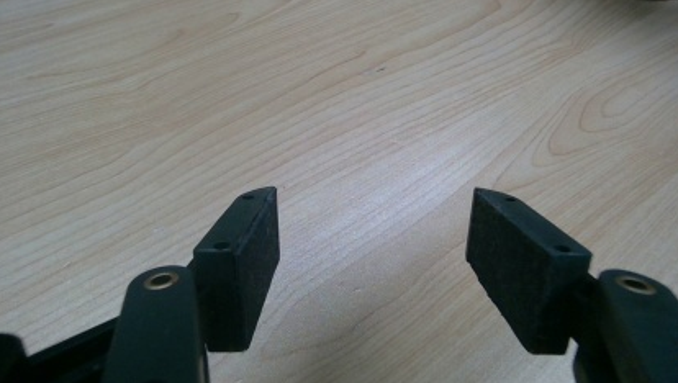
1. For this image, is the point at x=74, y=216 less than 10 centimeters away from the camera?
Nope.
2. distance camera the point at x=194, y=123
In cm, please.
Approximately 20.0 centimeters.
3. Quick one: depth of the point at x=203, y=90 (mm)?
It's roughly 216 millimeters from the lens.
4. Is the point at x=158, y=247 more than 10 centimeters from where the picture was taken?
Yep.
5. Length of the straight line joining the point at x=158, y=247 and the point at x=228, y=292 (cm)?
Somewhere around 10.3 centimeters.
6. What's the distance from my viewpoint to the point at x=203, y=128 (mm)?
Depth: 198 millimeters.
